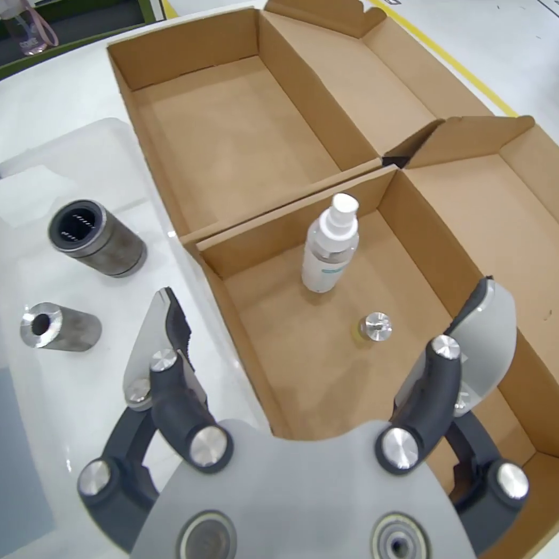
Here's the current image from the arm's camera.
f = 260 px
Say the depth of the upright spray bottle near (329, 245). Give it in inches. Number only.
7.0
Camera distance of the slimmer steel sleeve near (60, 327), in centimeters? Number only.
19.8
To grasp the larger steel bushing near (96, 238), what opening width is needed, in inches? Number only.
2.1
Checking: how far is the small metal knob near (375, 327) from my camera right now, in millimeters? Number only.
218
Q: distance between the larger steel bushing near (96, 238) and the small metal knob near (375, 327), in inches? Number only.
9.6
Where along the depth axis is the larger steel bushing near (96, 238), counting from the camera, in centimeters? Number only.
20.7
